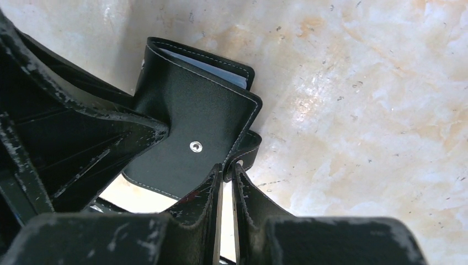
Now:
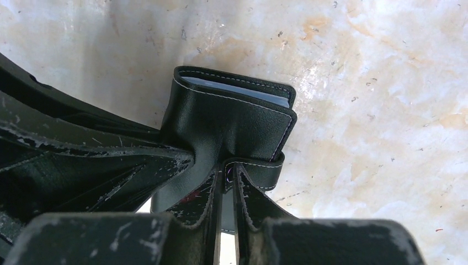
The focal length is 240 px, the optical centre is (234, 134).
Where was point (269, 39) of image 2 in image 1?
[268, 32]
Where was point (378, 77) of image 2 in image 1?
[364, 80]
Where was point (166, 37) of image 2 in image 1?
[175, 18]
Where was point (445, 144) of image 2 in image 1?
[420, 153]
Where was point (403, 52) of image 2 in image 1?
[389, 61]
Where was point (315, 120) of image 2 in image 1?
[301, 113]
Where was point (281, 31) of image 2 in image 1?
[279, 26]
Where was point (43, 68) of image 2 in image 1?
[61, 32]
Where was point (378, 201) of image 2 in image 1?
[352, 199]
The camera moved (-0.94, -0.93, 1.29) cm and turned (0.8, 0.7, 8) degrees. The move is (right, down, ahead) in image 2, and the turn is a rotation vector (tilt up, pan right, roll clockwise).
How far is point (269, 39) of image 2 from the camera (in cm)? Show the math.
Match in image 1: (268, 32)
Lens distortion: small
Corrected for the turn = (268, 32) rotated by (-0.8, -0.7, -8) degrees = (251, 33)
Shift in x = 251 - 269 = -18 px
Pixels from centre = 251 - 234 = 17 px
Depth = (focal length · move right - pixels from centre · move ahead) / shift = (240 · (-0.94) - 17 · 1.29) / (-18) = (-225.6 - 21.93) / (-18) = -247.53 / (-18) = 13.8 cm
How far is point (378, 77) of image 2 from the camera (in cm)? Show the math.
Match in image 1: (364, 80)
Lens distortion: small
Corrected for the turn = (364, 80) rotated by (-0.8, -0.7, -8) degrees = (351, 67)
Shift in x = 351 - 378 = -27 px
Pixels from centre = 351 - 234 = 117 px
Depth = (focal length · move right - pixels from centre · move ahead) / shift = (240 · (-0.94) - 117 · 1.29) / (-27) = (-225.6 - 150.93) / (-27) = -376.53 / (-27) = 13.9 cm
